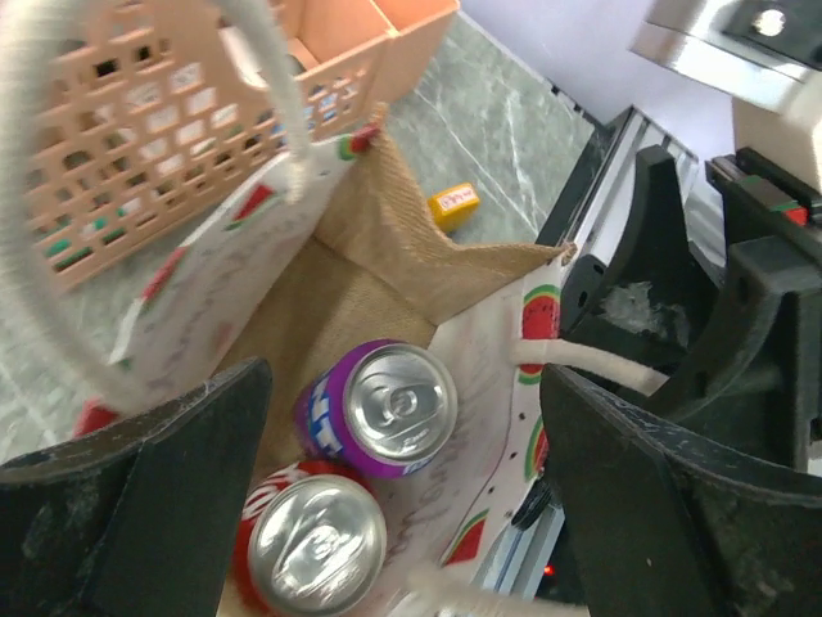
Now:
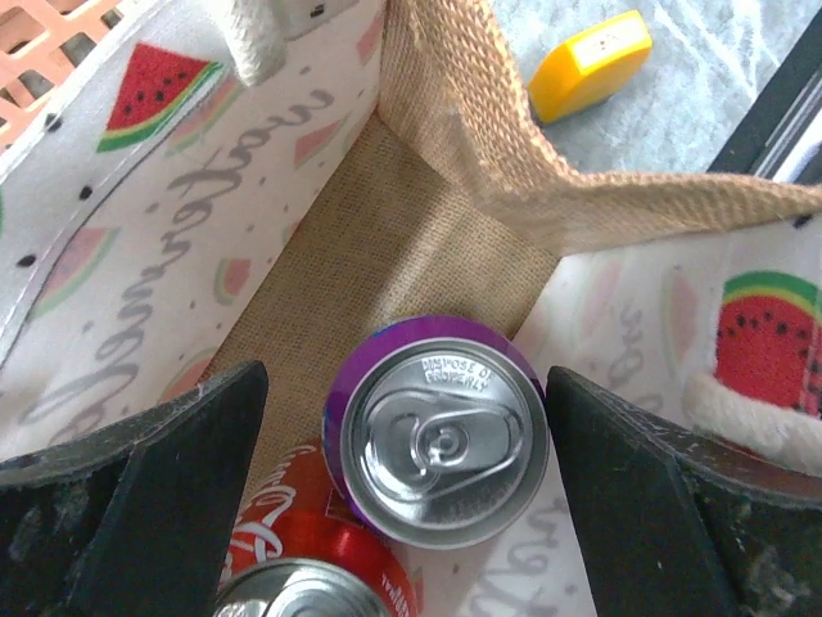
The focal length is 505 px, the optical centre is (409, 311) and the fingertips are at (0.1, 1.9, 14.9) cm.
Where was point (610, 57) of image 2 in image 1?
[458, 206]
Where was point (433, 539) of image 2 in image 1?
[397, 462]
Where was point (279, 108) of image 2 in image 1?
[280, 221]
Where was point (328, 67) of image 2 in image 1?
[310, 201]
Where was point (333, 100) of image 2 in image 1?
[305, 221]
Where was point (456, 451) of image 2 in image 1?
[408, 408]
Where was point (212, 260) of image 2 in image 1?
[217, 317]
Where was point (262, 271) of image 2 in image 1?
[235, 335]
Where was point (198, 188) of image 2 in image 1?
[230, 264]
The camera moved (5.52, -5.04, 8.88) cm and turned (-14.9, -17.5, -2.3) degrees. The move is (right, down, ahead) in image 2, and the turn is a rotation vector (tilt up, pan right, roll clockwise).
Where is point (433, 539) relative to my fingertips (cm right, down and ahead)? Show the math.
Match in image 1: (397, 462)
Lens distortion: small
Without the rotation = (397, 462) rotated by (14.9, 17.5, 2.3) degrees = (550, 331)
Shift in y = 331 - 539 = -208 px
Pixels from centre = 331 - 311 = 20 px
Depth = (focal length * move down - pixels from centre * move ahead) / shift = (505 * (-5.04) - 20 * 8.88) / (-208) = (-2545.2 - 177.6) / (-208) = -2722.8 / (-208) = 13.1 cm
Right of the camera = (x - centre x) * depth / focal length = (433 - 409) * 13.1 / 505 = 0.6 cm
Down from the camera = (y - centre y) * depth / focal length = (539 - 311) * 13.1 / 505 = 5.9 cm
Offset = (right, down, depth) - fingertips = (0.6, 5.9, 13.1) - (0.1, 1.9, 14.9) = (0.5, 4.0, -1.8) cm
Between the fingers? maybe
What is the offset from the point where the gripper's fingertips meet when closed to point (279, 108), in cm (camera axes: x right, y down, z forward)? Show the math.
Match in image 1: (280, 221)
Lens distortion: small
Without the rotation = (280, 221) rotated by (14.9, 17.5, 2.3) degrees = (440, 77)
Shift in x = 440 - 279 = 161 px
Pixels from centre = 440 - 409 = 31 px
Depth = (focal length * move right - pixels from centre * move ahead) / shift = (505 * 5.52 - 31 * 8.88) / 161 = (2787.6 - 275.28) / 161 = 2512.32 / 161 = 15.6 cm
Right of the camera = (x - centre x) * depth / focal length = (279 - 409) * 15.6 / 505 = -4.0 cm
Down from the camera = (y - centre y) * depth / focal length = (108 - 311) * 15.6 / 505 = -6.3 cm
Offset = (right, down, depth) - fingertips = (-4.0, -6.3, 15.6) - (0.1, 1.9, 14.9) = (-4.1, -8.2, 0.7) cm
Between the fingers? no
